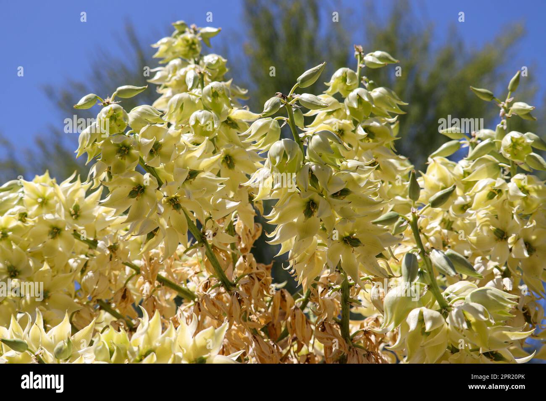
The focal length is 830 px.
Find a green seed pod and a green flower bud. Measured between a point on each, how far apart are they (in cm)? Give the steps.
Green seed pod: at (462, 264), depth ≈ 61.9 cm
Green flower bud: at (493, 301), depth ≈ 59.5 cm
Gap across the image ≈ 3.0 cm
Depth gap = 61.9 - 59.5 = 2.4 cm
Straight-line distance = √(gap across the image² + depth gap²) = √(3.0² + 2.4²) = 3.8 cm
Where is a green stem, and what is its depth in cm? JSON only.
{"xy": [427, 264], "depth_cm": 62.2}
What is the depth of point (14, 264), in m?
0.74
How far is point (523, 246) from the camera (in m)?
0.73
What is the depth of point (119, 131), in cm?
67.2
